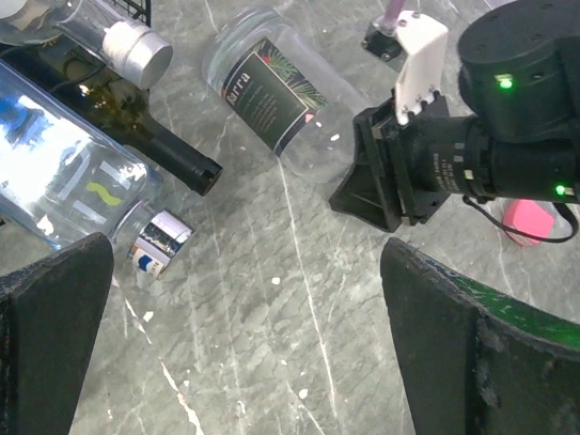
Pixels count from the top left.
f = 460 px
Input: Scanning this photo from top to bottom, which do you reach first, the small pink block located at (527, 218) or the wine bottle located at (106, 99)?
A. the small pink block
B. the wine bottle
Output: B.
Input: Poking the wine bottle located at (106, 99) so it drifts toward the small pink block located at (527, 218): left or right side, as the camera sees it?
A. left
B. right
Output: A.
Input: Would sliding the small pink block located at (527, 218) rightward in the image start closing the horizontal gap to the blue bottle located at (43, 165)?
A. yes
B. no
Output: B.
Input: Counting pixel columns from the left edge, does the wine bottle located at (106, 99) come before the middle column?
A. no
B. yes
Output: B.
